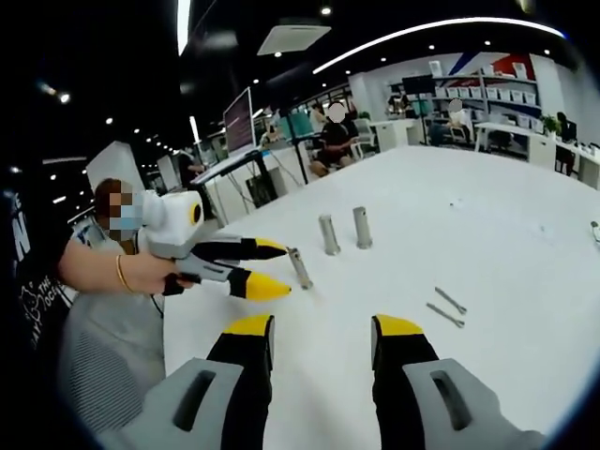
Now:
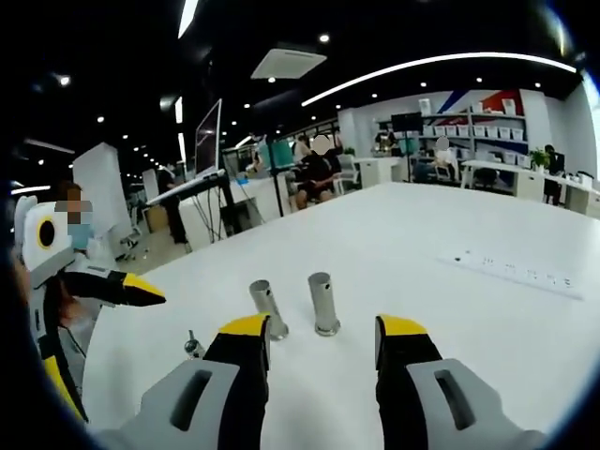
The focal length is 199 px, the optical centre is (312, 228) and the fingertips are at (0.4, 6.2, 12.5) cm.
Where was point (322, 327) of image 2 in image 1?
[360, 241]
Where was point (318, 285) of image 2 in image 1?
[357, 211]
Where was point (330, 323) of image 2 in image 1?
[366, 239]
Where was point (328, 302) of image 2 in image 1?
[364, 225]
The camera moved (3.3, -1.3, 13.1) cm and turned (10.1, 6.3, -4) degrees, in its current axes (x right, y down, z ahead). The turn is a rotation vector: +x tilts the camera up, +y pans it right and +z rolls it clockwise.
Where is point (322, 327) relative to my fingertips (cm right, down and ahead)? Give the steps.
Same point in image 1: (360, 241)
Lens distortion: too large to triangulate
Depth by eye ≈ 17.1 cm
Right of the camera ≈ 1.0 cm
Down from the camera ≈ 9.3 cm
Offset = (right, down, depth) − fingertips = (1.0, 9.3, 17.1) − (0.4, 6.2, 12.5) = (0.6, 3.1, 4.6) cm
Between the fingers? no
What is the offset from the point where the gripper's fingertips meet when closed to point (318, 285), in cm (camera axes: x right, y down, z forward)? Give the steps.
Same point in image 1: (357, 211)
Lens distortion: too large to triangulate
Depth by eye ≈ 15.5 cm
Right of the camera = (x − centre x) × depth ÷ focal length = (318 − 312) × 15.5 ÷ 199 = 0.5 cm
Down from the camera = (y − centre y) × depth ÷ focal length = (285 − 228) × 15.5 ÷ 199 = 4.4 cm
Offset = (right, down, depth) − fingertips = (0.5, 4.4, 15.5) − (0.4, 6.2, 12.5) = (0.1, -1.8, 3.0) cm
Between the fingers? no
